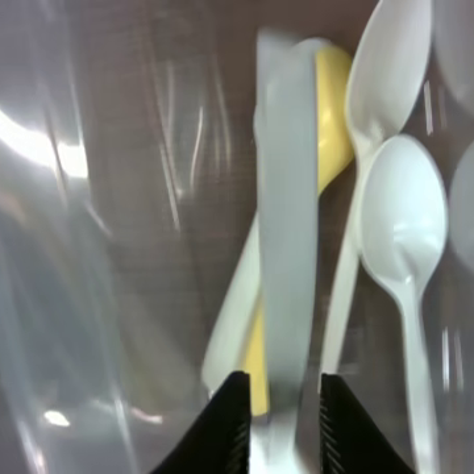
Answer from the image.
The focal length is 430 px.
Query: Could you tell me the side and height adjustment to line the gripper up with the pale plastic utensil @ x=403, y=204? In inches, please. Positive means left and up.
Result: [-1.7, 0.7]
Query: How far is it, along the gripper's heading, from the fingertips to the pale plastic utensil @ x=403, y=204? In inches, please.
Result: 3.0
